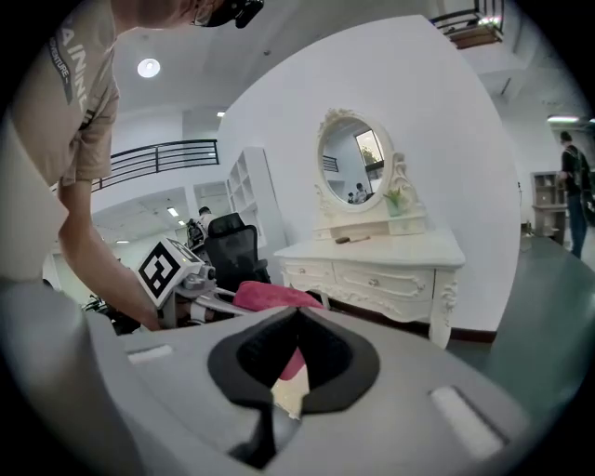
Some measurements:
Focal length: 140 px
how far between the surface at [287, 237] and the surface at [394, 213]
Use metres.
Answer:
1.237 m
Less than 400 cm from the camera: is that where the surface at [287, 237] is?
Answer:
yep
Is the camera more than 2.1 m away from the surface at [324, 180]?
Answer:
nope
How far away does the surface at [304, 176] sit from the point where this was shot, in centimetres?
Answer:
121.5 cm
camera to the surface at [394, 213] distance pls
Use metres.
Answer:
0.655 m
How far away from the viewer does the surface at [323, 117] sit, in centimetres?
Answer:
87.1 cm
